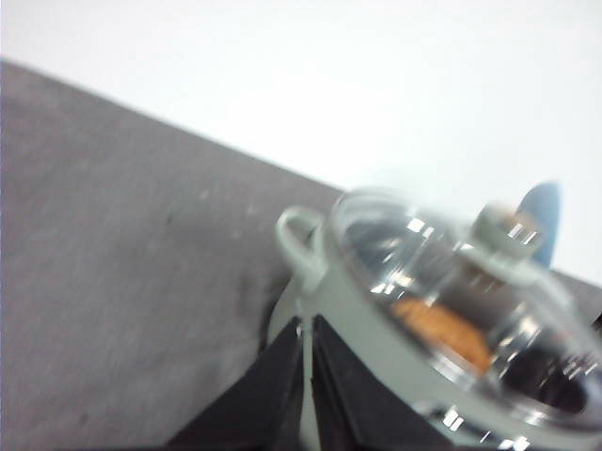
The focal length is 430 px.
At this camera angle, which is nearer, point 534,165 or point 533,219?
point 533,219

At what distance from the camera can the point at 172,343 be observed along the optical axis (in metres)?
0.34

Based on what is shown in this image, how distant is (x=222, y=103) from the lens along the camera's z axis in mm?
709

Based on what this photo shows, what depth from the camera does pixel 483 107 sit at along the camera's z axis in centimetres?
75.4

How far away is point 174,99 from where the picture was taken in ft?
2.29

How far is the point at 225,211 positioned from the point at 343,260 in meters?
0.31

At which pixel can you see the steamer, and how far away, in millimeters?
[375,348], 248 millimeters

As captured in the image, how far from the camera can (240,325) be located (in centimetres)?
38.9

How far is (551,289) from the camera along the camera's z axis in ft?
1.31

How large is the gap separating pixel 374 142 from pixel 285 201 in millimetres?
222

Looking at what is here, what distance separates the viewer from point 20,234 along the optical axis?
0.37 m

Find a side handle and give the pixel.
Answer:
(296, 235)

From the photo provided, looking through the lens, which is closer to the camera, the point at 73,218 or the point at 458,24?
the point at 73,218

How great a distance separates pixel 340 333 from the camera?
267mm

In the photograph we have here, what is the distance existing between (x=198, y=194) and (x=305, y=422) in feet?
1.17

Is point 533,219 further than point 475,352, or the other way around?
point 533,219

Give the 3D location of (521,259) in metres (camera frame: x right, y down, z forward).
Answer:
(0.146, 0.025, 0.300)

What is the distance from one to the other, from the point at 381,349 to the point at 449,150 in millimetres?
625

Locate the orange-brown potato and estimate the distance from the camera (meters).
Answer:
(443,334), 0.332 meters

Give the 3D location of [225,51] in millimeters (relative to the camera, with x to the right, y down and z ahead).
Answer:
(-137, -270, 666)
